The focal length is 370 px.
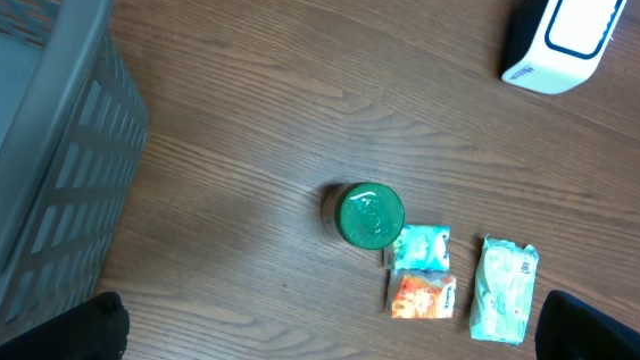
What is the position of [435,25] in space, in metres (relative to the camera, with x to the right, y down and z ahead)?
(0.146, -0.196, 0.473)

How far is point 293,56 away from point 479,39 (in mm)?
244

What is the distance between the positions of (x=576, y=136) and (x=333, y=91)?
1.111 feet

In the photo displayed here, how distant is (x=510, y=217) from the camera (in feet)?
1.577

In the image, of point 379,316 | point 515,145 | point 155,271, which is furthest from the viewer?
point 515,145

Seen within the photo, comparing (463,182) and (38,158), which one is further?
(463,182)

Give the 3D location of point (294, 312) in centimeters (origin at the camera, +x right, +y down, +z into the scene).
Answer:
(-2.9, 15.3, 42.3)

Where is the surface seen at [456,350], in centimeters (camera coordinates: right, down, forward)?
(16.9, 21.1, 45.9)

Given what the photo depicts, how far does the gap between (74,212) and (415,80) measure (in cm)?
39.0

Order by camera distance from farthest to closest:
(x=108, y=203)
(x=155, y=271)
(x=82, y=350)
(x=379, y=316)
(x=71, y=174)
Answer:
(x=379, y=316)
(x=155, y=271)
(x=108, y=203)
(x=71, y=174)
(x=82, y=350)

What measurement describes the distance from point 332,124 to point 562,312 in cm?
37.2

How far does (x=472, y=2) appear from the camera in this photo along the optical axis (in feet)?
1.589

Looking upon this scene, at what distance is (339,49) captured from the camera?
1.467ft

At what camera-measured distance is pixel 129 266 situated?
391 mm

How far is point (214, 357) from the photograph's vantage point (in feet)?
1.326

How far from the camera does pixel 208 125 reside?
41.3 centimetres

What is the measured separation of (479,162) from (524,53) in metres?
0.136

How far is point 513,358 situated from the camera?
473mm

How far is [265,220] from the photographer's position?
42.1 cm

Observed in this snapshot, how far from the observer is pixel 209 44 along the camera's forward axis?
41.7cm

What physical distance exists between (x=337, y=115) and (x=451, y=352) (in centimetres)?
32.4

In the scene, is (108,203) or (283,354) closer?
(108,203)

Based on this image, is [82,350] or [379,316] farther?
[379,316]
